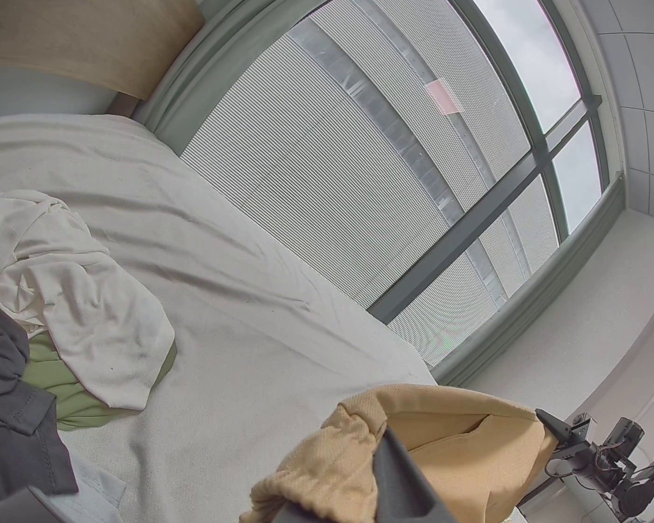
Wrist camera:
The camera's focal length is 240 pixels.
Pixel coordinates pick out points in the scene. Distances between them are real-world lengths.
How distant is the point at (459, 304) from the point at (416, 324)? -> About 0.345 m.
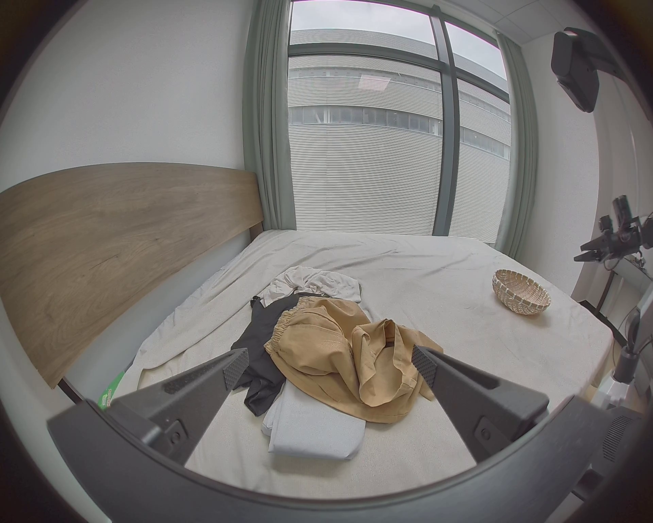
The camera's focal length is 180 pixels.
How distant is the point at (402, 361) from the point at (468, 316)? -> About 0.376 m.
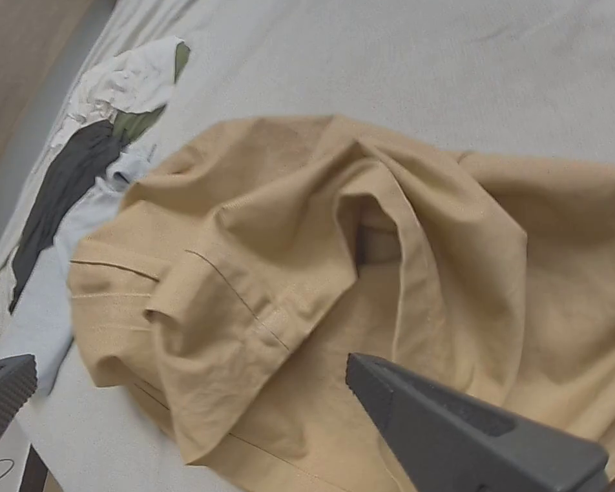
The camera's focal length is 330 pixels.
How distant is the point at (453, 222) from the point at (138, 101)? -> About 0.479 m.
